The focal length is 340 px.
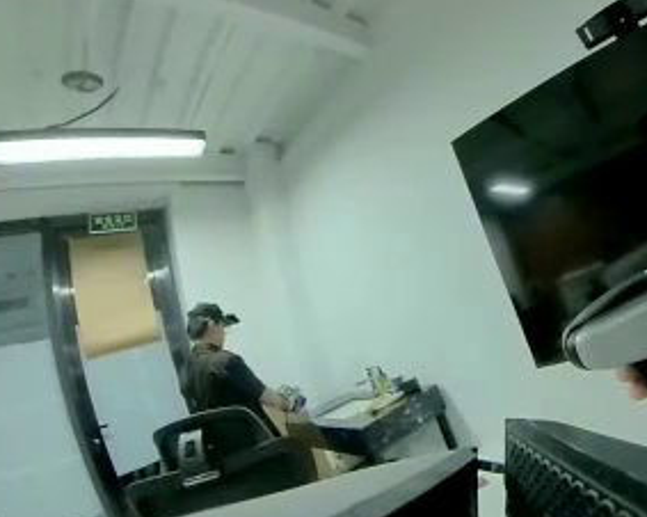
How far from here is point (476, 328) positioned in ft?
4.624

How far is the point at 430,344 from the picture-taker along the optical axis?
1.658 meters

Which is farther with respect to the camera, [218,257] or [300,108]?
[218,257]

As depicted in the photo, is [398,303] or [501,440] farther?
[398,303]

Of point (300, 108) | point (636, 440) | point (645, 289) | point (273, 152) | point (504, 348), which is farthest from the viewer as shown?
point (273, 152)

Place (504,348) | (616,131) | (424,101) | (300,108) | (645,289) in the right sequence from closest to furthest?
(645,289)
(616,131)
(504,348)
(424,101)
(300,108)

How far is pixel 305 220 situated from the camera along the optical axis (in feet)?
8.462

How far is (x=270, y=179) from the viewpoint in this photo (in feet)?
9.632

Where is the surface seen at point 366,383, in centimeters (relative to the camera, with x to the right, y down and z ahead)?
(23.3, 77.4, 212.8)

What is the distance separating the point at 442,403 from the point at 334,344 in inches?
36.70

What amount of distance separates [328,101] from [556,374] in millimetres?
2083

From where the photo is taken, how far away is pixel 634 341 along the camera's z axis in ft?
0.388

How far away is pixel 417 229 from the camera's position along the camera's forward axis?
1676 millimetres

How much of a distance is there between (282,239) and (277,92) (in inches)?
42.02

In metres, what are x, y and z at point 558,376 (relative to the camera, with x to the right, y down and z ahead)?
(0.872, 0.484, 1.083)

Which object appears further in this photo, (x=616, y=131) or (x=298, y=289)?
(x=298, y=289)

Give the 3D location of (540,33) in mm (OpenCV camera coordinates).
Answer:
(761, -927, 1033)

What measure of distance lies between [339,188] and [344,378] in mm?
1252

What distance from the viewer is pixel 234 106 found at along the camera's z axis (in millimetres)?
2321

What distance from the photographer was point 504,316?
128.5 cm

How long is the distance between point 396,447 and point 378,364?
0.603 m

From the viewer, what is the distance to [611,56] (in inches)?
21.09

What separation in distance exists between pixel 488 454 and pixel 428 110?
5.652 feet
